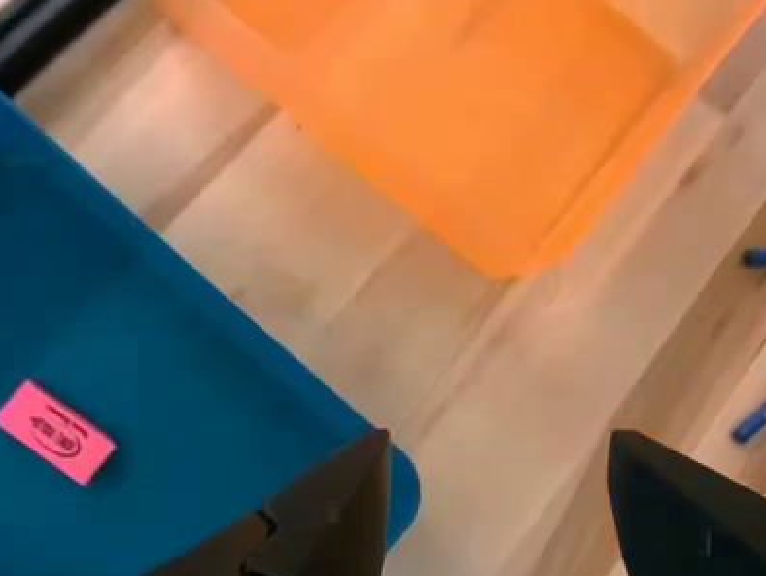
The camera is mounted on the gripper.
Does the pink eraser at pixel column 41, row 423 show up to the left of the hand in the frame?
Yes.
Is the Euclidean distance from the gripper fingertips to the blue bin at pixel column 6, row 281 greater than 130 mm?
Yes.
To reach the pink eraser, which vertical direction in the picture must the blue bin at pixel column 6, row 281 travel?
down
